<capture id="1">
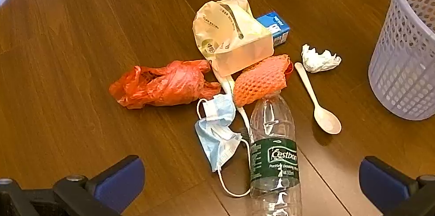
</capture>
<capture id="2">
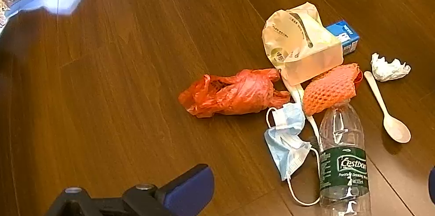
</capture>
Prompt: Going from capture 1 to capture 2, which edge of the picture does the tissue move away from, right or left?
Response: Left.

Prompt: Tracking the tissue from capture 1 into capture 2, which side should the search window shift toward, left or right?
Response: Right.

